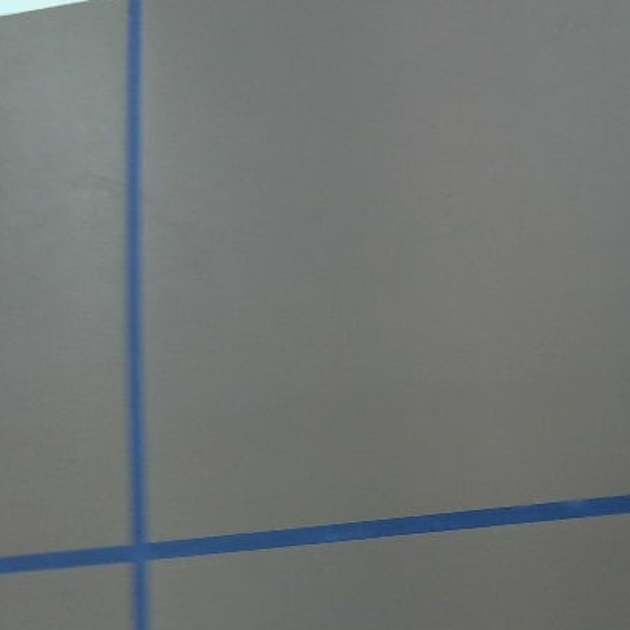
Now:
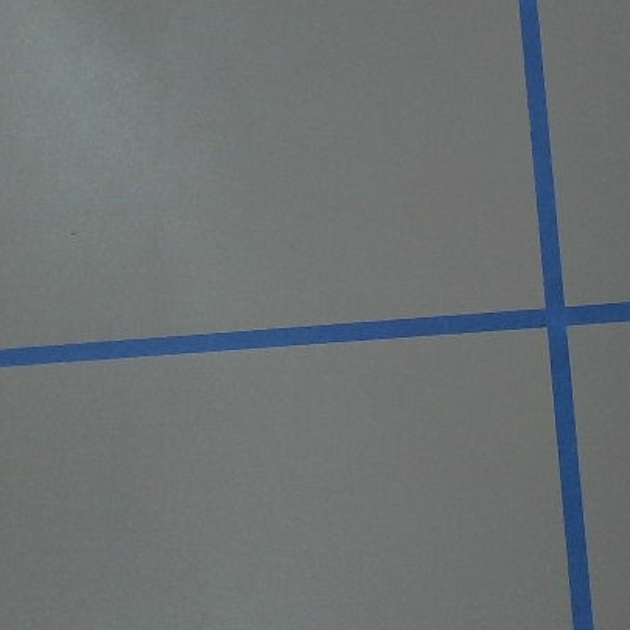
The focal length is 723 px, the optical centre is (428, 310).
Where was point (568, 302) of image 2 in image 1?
[152, 539]
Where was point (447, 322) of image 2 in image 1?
[56, 558]
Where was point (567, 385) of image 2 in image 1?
[147, 614]
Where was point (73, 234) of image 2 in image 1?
out of view
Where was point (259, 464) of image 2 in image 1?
out of view
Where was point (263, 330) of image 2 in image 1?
out of view
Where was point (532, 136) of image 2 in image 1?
[137, 392]
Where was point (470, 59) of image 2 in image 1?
[94, 327]
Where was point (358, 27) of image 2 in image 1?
[11, 300]
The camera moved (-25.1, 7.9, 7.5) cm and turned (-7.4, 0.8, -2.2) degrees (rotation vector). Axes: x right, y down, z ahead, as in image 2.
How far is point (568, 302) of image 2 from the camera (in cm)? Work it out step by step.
Match in image 1: (152, 539)
Lens distortion: small
With the camera's turn undone = (152, 539) rotated by (7.4, -0.8, 2.2) degrees = (142, 430)
Parallax in x = 142 − 568 = -426 px
Pixels from centre = 142 − 428 = -286 px
Depth = (focal length × move right − pixels from centre × move ahead) ÷ parallax = (723 × (-25.1) − (-286) × 7.5) ÷ (-426) = (-18147.3 − (-2145)) ÷ (-426) = -16002.3 ÷ (-426) = 37.6 cm
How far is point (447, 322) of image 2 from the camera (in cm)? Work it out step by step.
Match in image 1: (56, 558)
Lens distortion: small
With the camera's turn undone = (56, 558) rotated by (7.4, -0.8, 2.2) degrees = (49, 445)
Parallax in x = 49 − 447 = -398 px
Pixels from centre = 49 − 428 = -379 px
Depth = (focal length × move right − pixels from centre × move ahead) ÷ parallax = (723 × (-25.1) − (-379) × 7.5) ÷ (-398) = (-18147.3 − (-2842.5)) ÷ (-398) = -15304.8 ÷ (-398) = 38.5 cm
